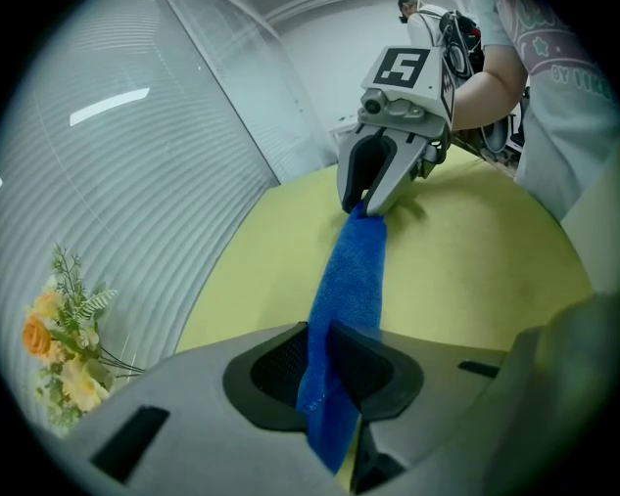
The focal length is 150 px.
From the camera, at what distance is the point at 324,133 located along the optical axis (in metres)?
1.79

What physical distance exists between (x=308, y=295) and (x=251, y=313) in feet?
0.26

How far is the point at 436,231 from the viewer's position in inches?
5.31

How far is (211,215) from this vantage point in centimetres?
32.4

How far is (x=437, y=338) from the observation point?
78mm

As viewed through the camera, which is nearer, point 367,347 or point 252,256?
point 367,347

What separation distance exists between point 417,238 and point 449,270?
0.162 ft

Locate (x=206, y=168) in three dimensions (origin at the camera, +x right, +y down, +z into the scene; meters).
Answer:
(-0.271, -0.206, 0.314)

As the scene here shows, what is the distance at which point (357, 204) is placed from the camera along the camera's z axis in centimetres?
16.4

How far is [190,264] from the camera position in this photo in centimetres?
26.3

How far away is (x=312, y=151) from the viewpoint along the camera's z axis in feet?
4.05

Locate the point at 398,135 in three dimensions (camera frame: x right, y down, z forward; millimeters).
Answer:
(91, -118, 118)

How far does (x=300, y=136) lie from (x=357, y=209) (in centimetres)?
117.2

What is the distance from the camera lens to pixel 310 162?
111.6 centimetres

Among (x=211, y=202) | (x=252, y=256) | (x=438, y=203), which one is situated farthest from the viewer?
(x=211, y=202)

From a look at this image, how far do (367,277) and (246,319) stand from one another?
0.491 ft

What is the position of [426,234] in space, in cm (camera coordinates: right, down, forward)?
(13.0, -1.5, 13.9)

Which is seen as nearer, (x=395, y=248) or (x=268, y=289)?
(x=395, y=248)

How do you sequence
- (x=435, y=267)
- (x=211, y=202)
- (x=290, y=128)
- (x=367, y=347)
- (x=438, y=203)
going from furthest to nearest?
(x=290, y=128) → (x=211, y=202) → (x=438, y=203) → (x=435, y=267) → (x=367, y=347)

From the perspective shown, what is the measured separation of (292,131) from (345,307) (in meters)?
1.15

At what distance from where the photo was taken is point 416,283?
0.370 feet

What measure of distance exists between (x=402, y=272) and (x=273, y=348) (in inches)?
4.93

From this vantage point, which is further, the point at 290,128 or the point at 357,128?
the point at 290,128
